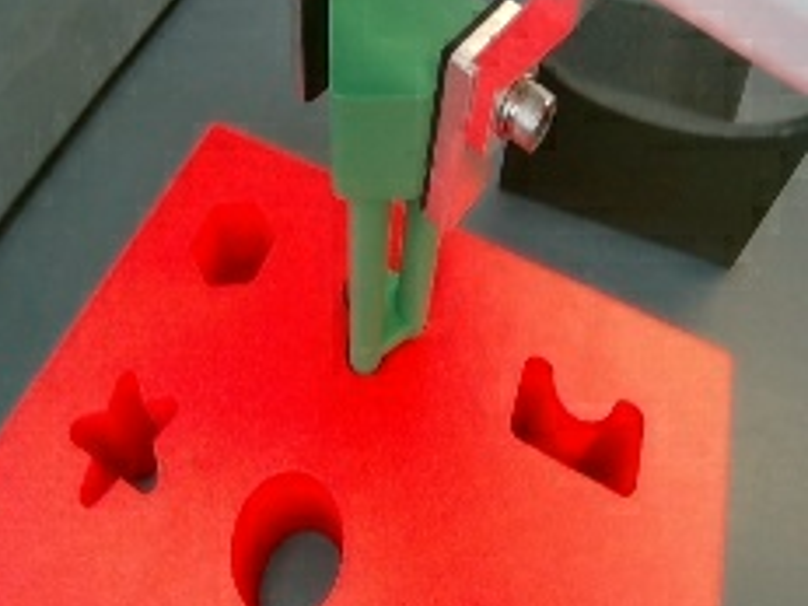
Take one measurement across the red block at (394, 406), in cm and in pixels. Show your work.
True span: about 24.5 cm
Opposite edges: (22, 406), (725, 406)
Apparent span = 725 - 22 = 703 px
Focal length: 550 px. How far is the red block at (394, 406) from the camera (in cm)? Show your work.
Distance from the camera = focal length * true span / apparent span = 550 * 24.5 / 703 = 19.2 cm
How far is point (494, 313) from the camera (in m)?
0.205
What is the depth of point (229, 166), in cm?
24.5
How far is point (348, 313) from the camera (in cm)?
20.8
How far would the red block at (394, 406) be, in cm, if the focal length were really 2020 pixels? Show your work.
Distance from the camera = focal length * true span / apparent span = 2020 * 24.5 / 703 = 70.4 cm
